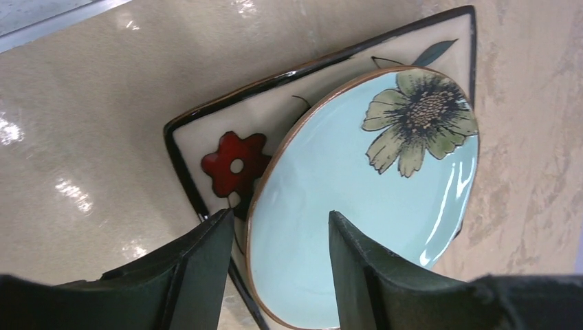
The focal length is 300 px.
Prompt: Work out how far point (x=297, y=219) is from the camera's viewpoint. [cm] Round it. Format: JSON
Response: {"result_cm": 18}

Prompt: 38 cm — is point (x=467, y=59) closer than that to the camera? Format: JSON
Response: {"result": true}

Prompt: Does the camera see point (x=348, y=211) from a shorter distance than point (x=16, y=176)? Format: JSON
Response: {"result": false}

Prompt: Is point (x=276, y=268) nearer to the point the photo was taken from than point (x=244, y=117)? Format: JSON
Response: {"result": false}

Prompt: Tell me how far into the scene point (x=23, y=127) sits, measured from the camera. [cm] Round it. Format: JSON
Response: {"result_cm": 15}

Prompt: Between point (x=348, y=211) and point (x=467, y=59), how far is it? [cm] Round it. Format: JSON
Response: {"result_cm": 14}

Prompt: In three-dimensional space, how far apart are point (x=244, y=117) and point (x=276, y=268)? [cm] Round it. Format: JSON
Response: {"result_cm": 10}

